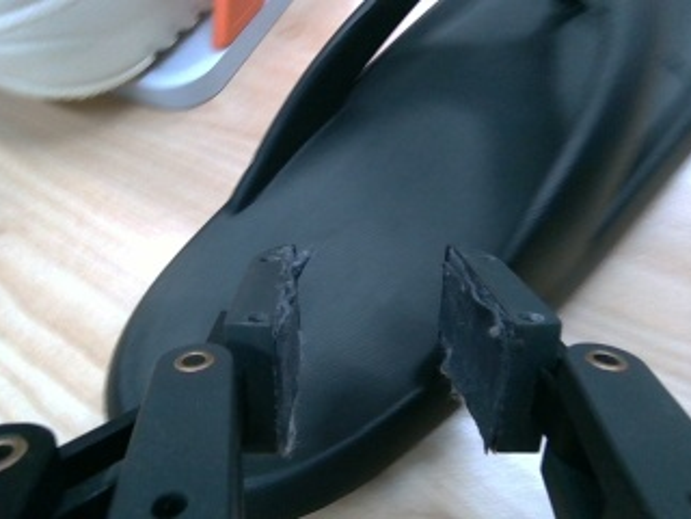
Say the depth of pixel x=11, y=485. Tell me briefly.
About 4.9 centimeters.
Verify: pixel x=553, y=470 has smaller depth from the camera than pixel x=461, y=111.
yes
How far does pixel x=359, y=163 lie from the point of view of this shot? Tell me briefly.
16.5 centimeters.
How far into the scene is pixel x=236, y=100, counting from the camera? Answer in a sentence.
It's roughly 21.1 centimeters from the lens.
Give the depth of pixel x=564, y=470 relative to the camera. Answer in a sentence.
The depth is 6.6 centimeters.
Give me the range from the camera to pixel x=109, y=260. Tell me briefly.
Roughly 17.4 centimeters from the viewpoint.
